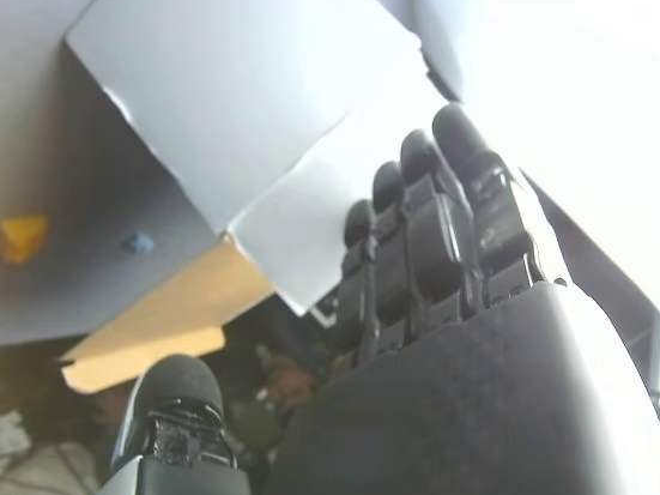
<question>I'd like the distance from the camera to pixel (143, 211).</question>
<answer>Roughly 17.7 inches from the viewpoint.</answer>
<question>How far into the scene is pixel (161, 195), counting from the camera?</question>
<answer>Close to 17.6 inches.</answer>
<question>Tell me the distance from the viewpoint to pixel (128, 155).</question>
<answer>14.8 inches or so.</answer>
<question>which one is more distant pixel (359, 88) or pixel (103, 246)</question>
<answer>Looks like pixel (103, 246).</answer>
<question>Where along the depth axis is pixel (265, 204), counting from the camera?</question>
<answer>Around 8.2 inches.</answer>
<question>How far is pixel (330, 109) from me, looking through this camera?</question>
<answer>7.9 inches.</answer>
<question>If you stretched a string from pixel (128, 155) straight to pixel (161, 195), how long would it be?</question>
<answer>About 3.0 inches, straight-line.</answer>
